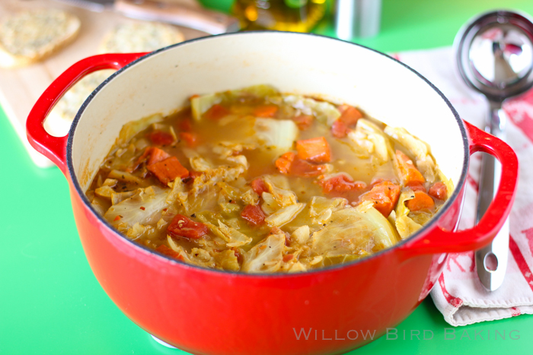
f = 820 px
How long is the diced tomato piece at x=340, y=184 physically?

It comes to about 32 mm.

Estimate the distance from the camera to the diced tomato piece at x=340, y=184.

Depth: 565 mm.

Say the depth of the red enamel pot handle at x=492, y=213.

Looks like 447 mm.

